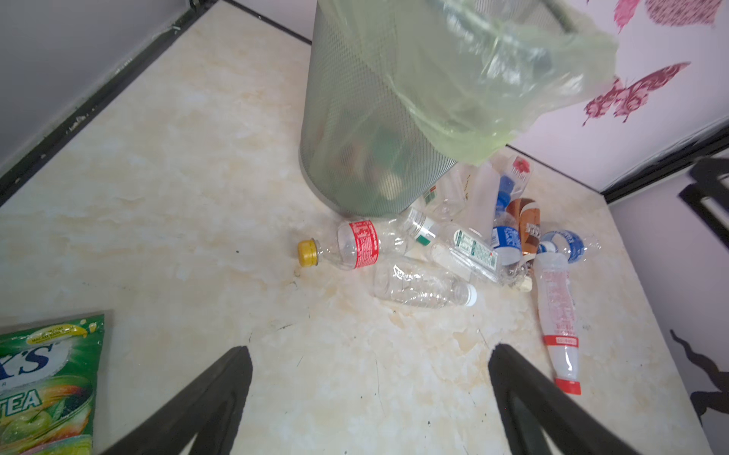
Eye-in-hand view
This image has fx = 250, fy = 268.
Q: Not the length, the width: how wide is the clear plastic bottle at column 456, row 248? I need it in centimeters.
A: 6.4 centimetres.
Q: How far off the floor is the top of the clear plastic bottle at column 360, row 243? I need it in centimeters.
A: 6.2 centimetres.
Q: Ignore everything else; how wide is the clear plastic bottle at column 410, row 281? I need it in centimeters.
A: 6.8 centimetres.
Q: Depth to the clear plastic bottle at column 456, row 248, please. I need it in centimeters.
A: 37.6 centimetres.
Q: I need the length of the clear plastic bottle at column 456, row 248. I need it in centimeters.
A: 16.7 centimetres.
